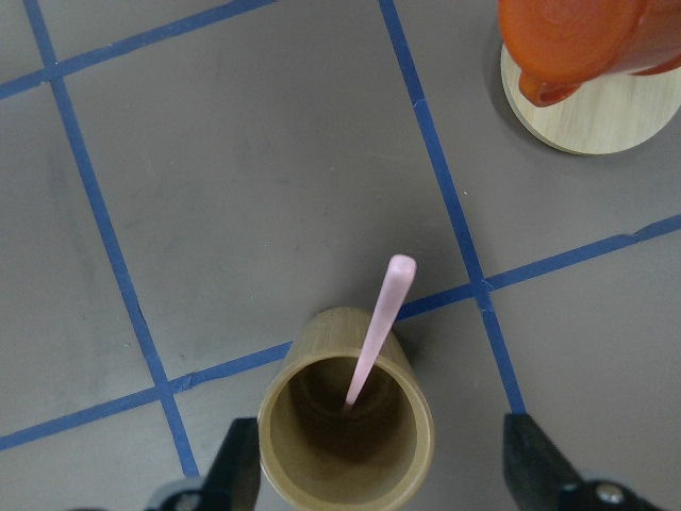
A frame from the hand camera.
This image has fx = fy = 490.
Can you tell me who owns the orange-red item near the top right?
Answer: I can't tell who owns it from this photo.
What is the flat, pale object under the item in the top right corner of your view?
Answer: A round wooden board
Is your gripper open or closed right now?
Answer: My gripper is open, with its two fingers spread apart.
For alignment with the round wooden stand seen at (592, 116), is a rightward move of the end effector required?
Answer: yes
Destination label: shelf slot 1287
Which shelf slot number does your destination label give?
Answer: The label gives shelf slot 1287.
